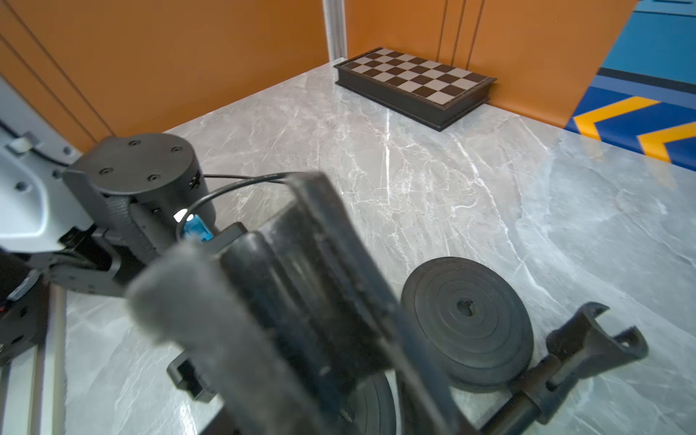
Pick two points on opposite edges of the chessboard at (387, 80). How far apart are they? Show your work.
True size ≈ 32.1 cm
Endpoints: (336, 65), (475, 106)
Size in the image = √((475 − 336)² + (106 − 65)²) = 145 px
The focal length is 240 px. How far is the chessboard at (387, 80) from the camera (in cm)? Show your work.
Distance = focal length × true size / size in the image = 240 × 32.1 / 145 = 53.1 cm
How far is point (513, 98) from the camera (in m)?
0.471
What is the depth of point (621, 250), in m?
0.261
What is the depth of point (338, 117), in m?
0.500
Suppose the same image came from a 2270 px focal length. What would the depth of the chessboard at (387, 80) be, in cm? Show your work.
Distance = focal length × true size / size in the image = 2270 × 32.1 / 145 = 502.5 cm
